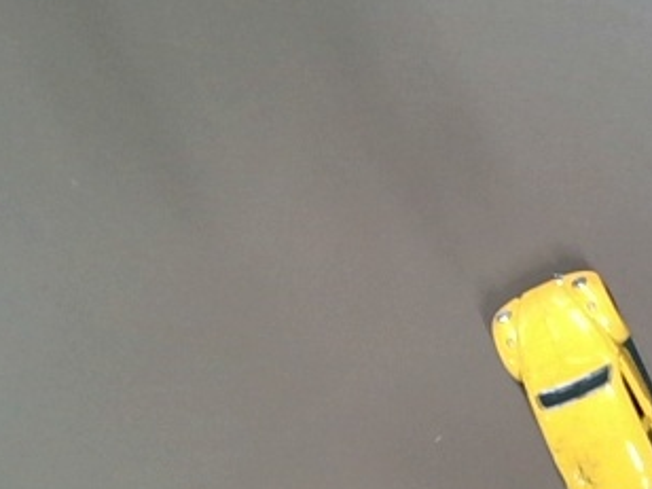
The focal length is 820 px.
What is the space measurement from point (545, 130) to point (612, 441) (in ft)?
0.390

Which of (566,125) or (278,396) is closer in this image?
(566,125)

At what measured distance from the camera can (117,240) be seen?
37.9cm

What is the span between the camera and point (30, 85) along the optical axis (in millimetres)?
388

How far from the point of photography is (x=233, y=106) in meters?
0.353

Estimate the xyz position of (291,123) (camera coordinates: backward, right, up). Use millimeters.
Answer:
(-345, -13, 48)

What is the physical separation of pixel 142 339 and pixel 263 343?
5.8 centimetres

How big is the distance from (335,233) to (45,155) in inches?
5.41

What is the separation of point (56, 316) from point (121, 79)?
11.0cm

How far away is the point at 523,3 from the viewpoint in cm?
30.7

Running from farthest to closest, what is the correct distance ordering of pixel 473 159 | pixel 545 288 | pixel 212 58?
pixel 212 58 > pixel 473 159 > pixel 545 288

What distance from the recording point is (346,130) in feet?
1.103

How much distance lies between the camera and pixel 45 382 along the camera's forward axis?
39.9cm

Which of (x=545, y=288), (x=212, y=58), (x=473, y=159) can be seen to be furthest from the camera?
(x=212, y=58)

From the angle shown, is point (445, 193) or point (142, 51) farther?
point (142, 51)

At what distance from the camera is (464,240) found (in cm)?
32.1

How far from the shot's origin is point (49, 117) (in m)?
0.386

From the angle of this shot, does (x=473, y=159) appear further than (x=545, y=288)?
Yes

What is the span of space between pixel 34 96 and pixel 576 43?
0.233 metres

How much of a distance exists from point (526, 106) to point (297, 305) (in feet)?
0.405

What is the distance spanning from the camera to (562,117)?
0.304 meters

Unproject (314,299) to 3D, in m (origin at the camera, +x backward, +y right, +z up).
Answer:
(-0.346, -0.004, -0.023)

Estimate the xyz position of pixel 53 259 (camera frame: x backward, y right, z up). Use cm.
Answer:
(-39.1, -11.9, -0.8)
